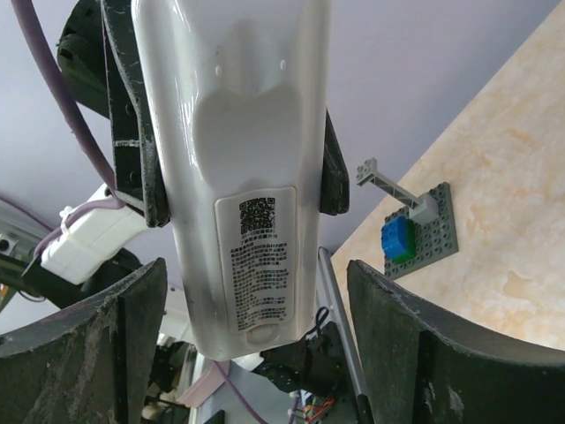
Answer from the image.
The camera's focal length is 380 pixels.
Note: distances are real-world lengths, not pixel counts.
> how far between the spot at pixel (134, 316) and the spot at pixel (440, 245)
My estimate is 20.2 inches.
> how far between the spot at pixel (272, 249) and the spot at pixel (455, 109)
My estimate is 27.3 inches.
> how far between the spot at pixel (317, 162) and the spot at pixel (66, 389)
My estimate is 3.2 inches.
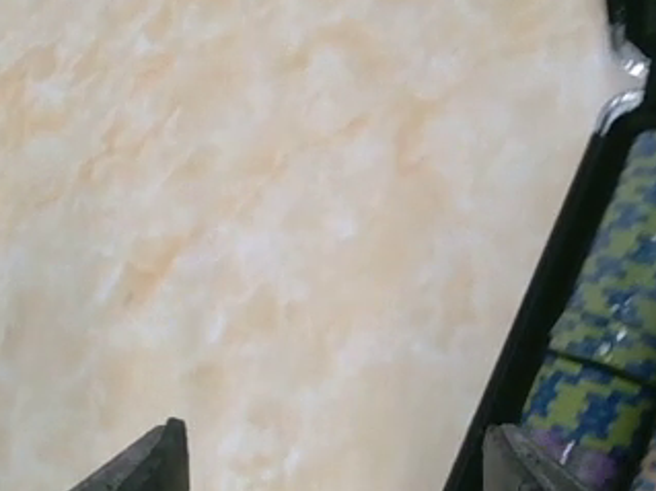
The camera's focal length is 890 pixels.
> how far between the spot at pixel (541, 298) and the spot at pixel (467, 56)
My estimate is 5.7 inches.
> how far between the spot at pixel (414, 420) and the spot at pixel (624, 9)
My estimate is 6.9 inches.
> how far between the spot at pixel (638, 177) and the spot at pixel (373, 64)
My estimate is 6.9 inches.
